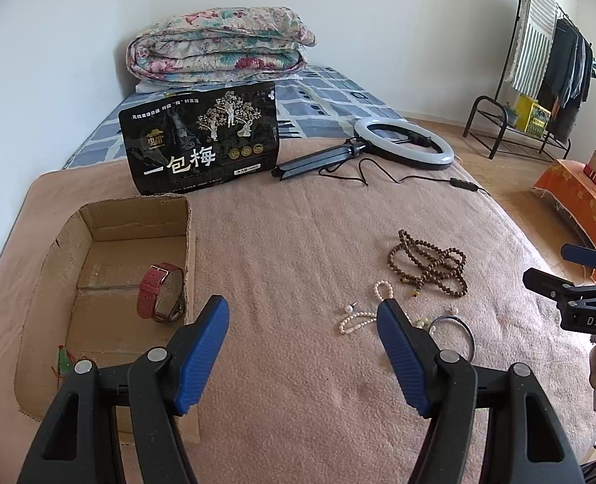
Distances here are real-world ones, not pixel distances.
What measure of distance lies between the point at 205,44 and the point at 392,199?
35.76 inches

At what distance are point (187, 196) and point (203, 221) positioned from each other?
0.069 meters

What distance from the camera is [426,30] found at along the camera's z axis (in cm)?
122.8

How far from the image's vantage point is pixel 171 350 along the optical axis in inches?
3.02

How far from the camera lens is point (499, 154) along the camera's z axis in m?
1.562

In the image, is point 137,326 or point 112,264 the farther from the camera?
point 112,264

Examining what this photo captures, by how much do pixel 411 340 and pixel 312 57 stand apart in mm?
1661

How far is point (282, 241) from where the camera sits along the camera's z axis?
34.0 cm

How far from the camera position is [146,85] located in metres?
0.804

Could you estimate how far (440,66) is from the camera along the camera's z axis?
142.9 cm

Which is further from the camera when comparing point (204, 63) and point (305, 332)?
point (204, 63)

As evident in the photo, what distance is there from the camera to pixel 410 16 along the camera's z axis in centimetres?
115.6

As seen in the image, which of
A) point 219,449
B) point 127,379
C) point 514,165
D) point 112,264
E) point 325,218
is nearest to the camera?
point 127,379

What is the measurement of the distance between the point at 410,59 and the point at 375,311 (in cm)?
182.3

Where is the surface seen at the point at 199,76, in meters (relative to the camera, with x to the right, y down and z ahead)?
(-0.383, -0.635, 0.858)

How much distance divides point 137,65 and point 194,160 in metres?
0.773

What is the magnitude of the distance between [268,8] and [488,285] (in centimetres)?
111.9

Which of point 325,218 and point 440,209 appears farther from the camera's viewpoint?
point 440,209

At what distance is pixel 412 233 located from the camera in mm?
371

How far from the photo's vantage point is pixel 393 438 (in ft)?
0.602

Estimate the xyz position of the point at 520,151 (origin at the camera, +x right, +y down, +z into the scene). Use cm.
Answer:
(196.6, -78.1, 169.1)

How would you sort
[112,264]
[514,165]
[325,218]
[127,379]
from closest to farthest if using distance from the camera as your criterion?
1. [127,379]
2. [112,264]
3. [325,218]
4. [514,165]

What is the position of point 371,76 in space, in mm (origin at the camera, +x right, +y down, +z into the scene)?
(470, -1059, 1463)
